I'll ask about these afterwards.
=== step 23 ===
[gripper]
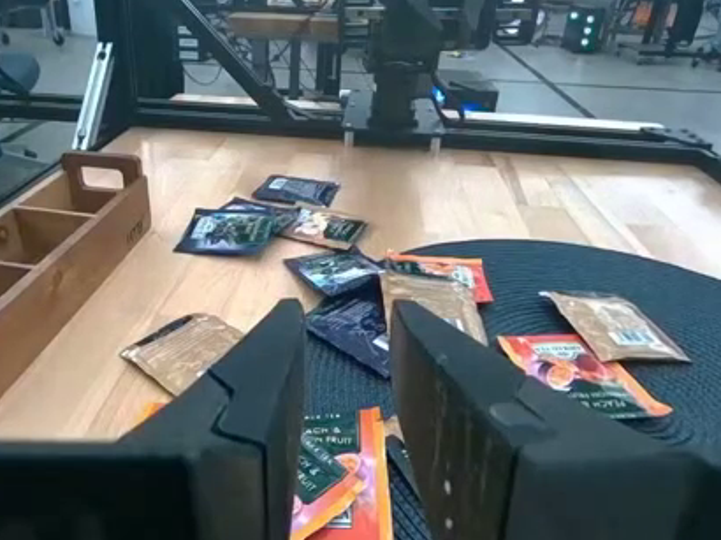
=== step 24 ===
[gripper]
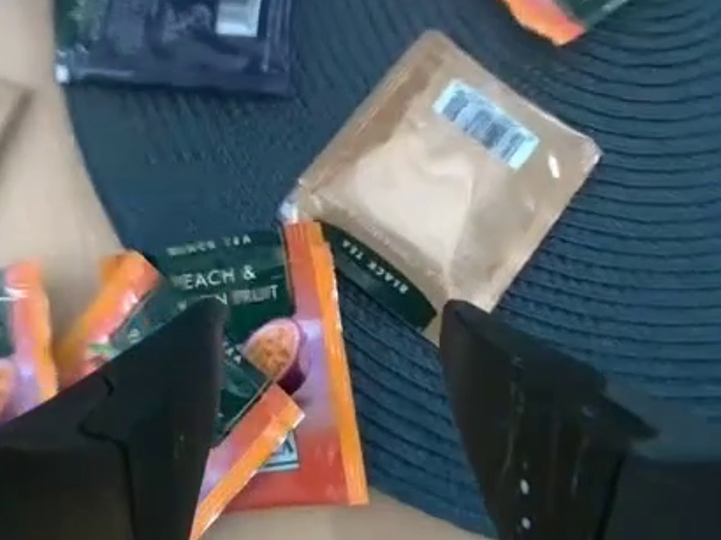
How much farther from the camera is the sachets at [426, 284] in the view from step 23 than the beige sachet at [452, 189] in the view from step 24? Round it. 9 in
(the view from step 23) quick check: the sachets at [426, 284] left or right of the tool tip Right
